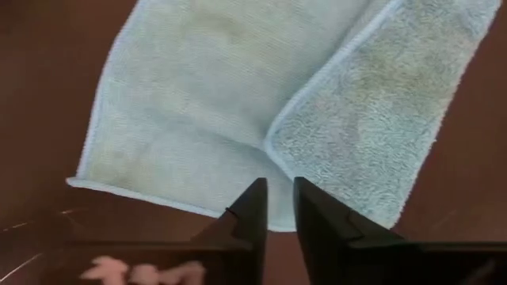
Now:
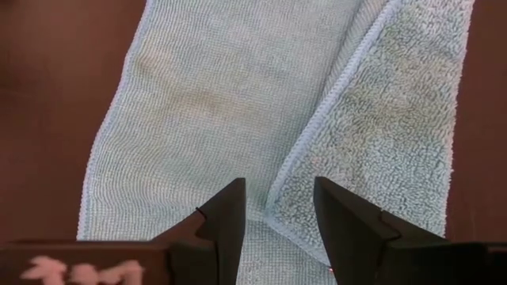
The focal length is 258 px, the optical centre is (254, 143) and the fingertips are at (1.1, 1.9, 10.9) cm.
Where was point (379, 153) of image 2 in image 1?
[377, 111]
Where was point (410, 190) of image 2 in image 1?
[394, 149]
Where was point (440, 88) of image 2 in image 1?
[451, 63]
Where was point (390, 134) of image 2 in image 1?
[391, 96]
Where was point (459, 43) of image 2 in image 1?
[483, 22]
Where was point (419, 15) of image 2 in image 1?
out of view
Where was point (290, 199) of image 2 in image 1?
[289, 133]
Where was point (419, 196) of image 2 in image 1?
[400, 156]
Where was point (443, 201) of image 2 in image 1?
[418, 164]
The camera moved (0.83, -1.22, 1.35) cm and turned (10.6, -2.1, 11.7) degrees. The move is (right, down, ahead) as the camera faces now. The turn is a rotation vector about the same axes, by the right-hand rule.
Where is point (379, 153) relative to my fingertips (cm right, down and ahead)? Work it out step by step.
Same point in image 1: (377, 111)
Lens distortion: small
Without the rotation = (377, 111) rotated by (-10.6, 2.1, -11.7) degrees = (383, 133)
Disparity in y = 133 - 153 = -20 px
Pixels from centre = 133 - 143 = -10 px
Depth = (focal length · move down - pixels from centre · move ahead) / disparity = (258 · (-1.22) - (-10) · 1.35) / (-20) = (-314.76 - (-13.5)) / (-20) = -301.26 / (-20) = 15.1 cm
Right of the camera = (x - centre x) · depth / focal length = (379 - 254) · 15.1 / 258 = 7.3 cm
Down from the camera = (y - centre y) · depth / focal length = (153 - 143) · 15.1 / 258 = 0.6 cm
From the fingertips = (right, down, depth) - fingertips = (7.3, 0.6, 15.1) - (1.1, 1.9, 10.9) = (6.2, -1.3, 4.2) cm
Would the fingertips close on that exact spot? no
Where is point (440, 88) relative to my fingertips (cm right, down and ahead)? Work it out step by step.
Same point in image 1: (451, 63)
Lens distortion: small, but the point shifts too little to triangulate reliably
Depth by eye ≈ 14.7 cm
Right of the camera ≈ 10.8 cm
Down from the camera ≈ -3.2 cm
From the fingertips = (right, down, depth) - fingertips = (10.8, -3.2, 14.7) - (1.1, 1.9, 10.9) = (9.7, -5.1, 3.8) cm
Would the fingertips close on that exact spot? no
